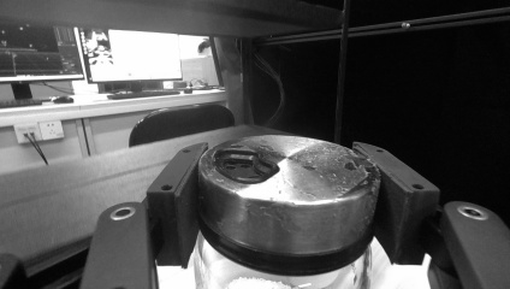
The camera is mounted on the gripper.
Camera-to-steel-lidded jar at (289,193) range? ~6.8cm.
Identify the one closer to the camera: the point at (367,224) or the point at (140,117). The point at (367,224).
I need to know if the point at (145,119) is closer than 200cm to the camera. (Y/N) Y.
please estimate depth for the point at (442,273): ~6.6cm.
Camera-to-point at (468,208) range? ~6.9cm.
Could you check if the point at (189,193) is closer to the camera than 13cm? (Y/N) Y.
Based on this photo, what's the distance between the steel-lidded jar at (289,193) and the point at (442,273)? ~4.4cm.
